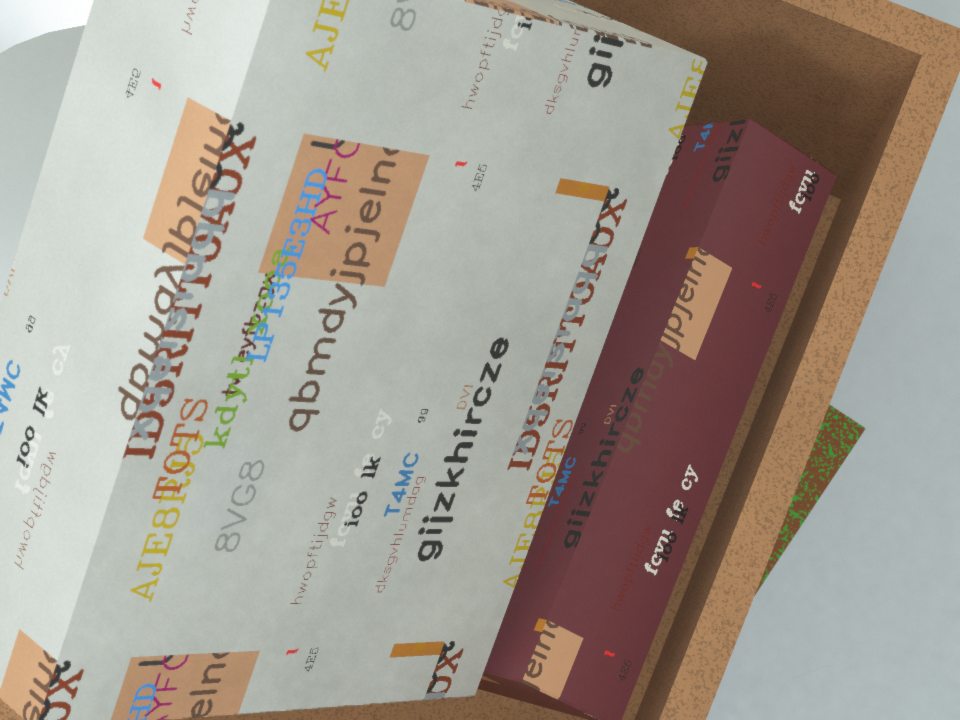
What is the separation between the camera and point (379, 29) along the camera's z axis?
22.25 inches

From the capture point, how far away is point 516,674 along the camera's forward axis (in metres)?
0.691

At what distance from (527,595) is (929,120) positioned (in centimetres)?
18.6

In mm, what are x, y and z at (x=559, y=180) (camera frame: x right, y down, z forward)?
(21, -48, 633)

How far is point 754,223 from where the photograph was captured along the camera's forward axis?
72.6cm

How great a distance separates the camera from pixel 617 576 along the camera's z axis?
2.307 feet

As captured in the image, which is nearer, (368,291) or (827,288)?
(368,291)

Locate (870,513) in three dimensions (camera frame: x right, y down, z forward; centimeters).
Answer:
(14.1, 5.6, 85.8)

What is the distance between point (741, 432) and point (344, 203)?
315 mm

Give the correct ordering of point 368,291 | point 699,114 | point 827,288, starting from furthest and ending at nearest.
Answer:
point 699,114
point 827,288
point 368,291

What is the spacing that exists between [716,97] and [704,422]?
0.155 m

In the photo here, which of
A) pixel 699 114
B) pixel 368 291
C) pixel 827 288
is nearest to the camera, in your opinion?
pixel 368 291

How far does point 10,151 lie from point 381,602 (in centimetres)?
20.5

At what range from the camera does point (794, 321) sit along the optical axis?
33.51 inches

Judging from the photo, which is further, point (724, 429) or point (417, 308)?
point (724, 429)

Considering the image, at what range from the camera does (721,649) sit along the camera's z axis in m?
0.679

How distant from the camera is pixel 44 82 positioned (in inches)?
29.77

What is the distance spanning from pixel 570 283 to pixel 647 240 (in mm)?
94

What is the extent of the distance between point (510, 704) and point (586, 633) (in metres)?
0.151

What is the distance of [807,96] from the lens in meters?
0.788

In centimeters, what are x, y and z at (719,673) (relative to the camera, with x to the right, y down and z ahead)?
(6.9, 9.0, 67.8)

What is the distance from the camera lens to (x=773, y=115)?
0.819 m
